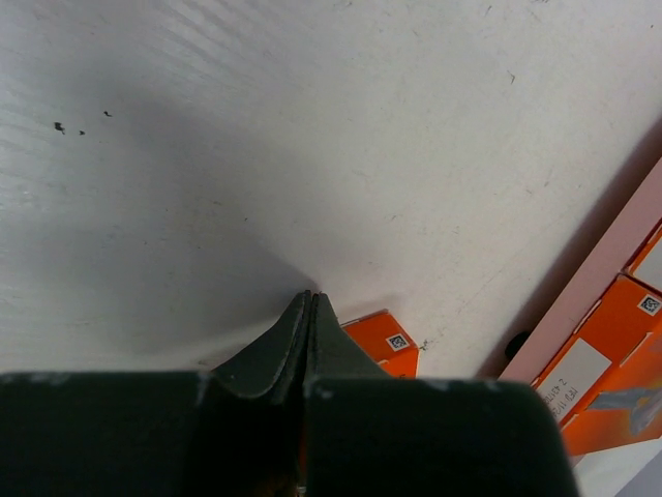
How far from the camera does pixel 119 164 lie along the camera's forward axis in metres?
0.102

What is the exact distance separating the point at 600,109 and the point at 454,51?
0.085 m

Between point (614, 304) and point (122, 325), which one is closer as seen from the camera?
point (122, 325)

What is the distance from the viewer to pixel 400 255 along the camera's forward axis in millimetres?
162

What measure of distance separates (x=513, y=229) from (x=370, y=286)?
7.4 cm

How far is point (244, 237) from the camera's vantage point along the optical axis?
0.128 metres

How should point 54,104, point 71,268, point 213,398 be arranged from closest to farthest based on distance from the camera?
point 213,398 → point 54,104 → point 71,268

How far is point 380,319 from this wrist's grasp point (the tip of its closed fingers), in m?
0.035

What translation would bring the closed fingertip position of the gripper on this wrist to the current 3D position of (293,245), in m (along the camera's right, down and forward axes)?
(-0.007, -0.020, -0.012)

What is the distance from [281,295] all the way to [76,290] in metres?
0.064

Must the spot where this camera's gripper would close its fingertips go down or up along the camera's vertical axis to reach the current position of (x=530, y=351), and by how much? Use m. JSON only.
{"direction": "down", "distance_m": 0.035}

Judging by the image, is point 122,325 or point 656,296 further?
point 656,296

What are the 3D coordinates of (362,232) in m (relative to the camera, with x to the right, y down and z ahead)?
(0.012, -0.007, 0.147)

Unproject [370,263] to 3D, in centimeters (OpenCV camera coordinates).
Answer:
(1.6, 0.4, 15.7)

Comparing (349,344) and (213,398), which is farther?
(349,344)

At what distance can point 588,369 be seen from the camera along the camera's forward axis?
188mm

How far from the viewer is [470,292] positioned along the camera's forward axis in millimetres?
195

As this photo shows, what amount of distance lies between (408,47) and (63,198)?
10.2cm

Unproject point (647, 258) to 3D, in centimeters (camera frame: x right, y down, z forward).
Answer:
(14.1, 0.2, 17.8)

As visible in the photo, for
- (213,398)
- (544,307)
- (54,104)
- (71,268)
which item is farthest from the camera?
(544,307)

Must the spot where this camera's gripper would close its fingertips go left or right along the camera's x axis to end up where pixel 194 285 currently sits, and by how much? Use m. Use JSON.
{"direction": "left", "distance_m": 0.038}

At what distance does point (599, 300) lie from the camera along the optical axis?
0.190 meters

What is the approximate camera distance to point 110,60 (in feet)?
0.297

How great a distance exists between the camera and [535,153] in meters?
0.164

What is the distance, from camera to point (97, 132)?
97 millimetres

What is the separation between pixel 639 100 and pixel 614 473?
2.081 feet

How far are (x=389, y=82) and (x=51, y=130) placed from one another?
0.090 meters
